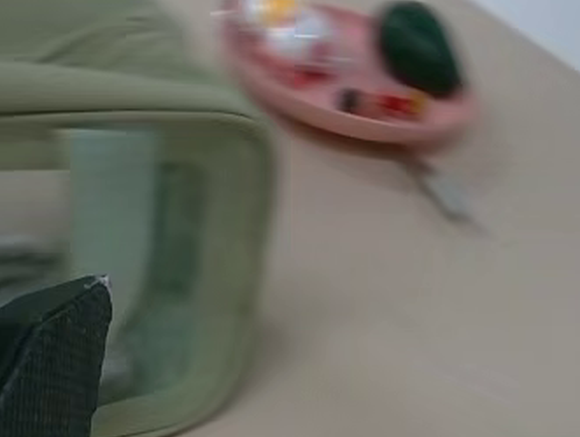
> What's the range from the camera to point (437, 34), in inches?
20.0 in
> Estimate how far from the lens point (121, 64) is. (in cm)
20.4 cm
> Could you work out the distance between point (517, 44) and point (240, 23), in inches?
12.9 in
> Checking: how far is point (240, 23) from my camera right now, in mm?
469 mm
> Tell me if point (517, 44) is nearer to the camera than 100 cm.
yes
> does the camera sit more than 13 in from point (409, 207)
yes
